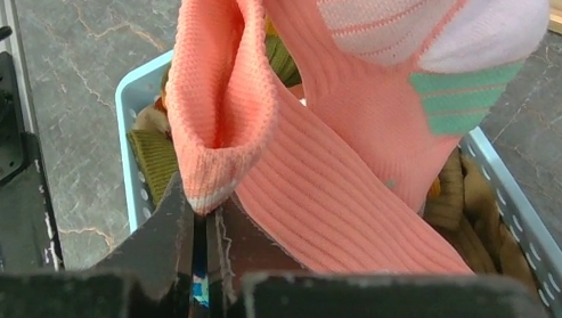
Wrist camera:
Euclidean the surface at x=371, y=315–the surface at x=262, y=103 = 8 cm.
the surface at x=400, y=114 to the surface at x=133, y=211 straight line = 22 cm.
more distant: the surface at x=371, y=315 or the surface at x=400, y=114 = The surface at x=400, y=114.
